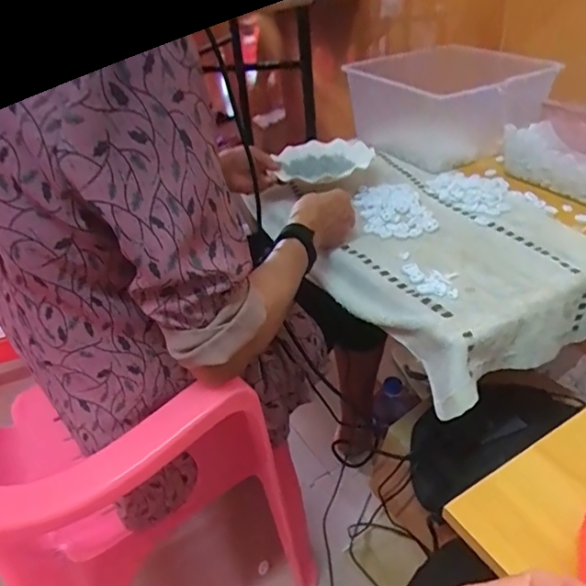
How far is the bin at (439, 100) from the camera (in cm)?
92.0
